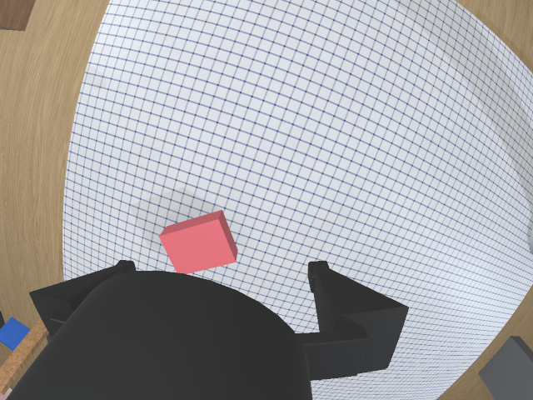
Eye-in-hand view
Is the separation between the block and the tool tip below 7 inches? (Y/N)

Y

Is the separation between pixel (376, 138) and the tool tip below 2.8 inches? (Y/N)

N

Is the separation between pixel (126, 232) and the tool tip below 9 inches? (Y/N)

Y

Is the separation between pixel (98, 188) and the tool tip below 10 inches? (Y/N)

Y

